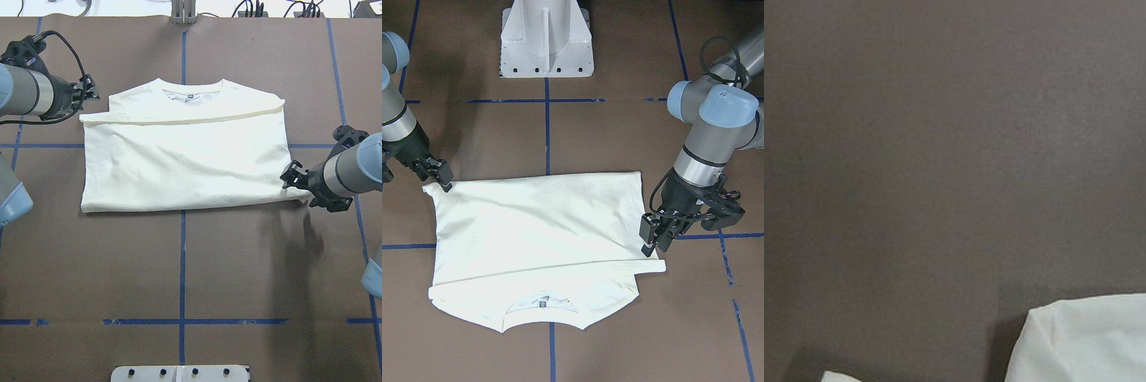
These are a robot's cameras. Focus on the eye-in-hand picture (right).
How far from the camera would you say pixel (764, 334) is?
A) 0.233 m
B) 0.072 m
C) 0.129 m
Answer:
A
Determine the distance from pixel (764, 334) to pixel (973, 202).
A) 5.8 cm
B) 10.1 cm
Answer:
B
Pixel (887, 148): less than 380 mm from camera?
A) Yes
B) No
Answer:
A
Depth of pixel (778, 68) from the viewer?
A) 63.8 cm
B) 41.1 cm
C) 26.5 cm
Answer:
C
